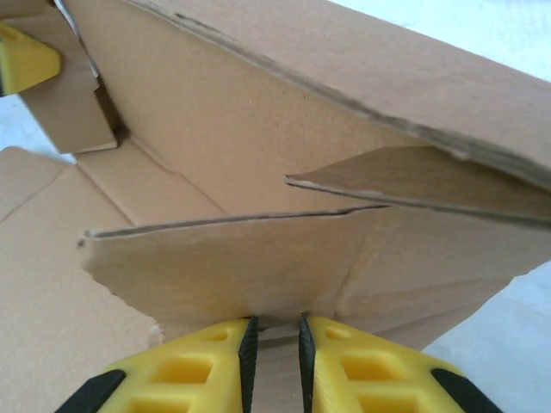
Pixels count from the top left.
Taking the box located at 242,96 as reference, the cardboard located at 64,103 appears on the left side in the photo.
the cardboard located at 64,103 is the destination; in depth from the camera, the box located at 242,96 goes farther
